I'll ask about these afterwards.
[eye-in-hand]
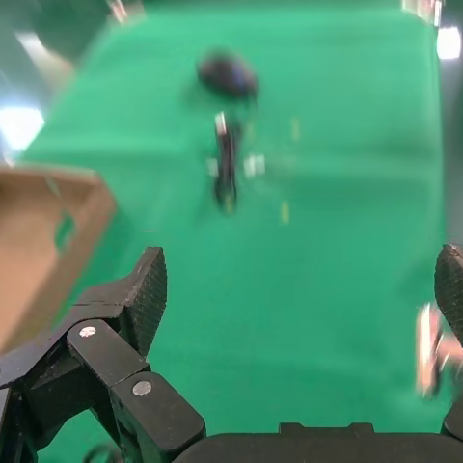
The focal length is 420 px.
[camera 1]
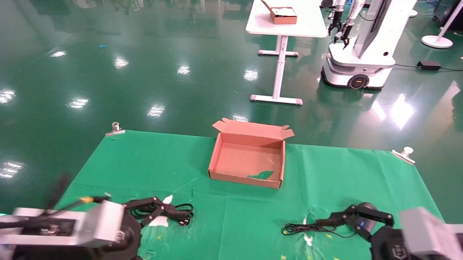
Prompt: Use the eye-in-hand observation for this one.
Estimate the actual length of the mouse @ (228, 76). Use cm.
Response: 9.2

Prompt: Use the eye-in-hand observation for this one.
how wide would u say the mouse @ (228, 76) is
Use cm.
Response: 6.1

